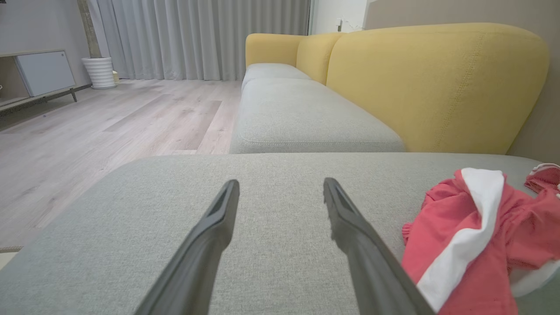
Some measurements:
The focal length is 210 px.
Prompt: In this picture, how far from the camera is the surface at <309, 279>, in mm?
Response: About 216 millimetres.

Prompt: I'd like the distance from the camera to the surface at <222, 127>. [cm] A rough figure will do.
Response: About 166 centimetres.

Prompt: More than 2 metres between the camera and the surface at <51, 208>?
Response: No.

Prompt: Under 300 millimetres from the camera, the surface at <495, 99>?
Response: No.

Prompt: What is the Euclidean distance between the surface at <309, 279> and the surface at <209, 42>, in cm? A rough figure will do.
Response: About 385 centimetres.

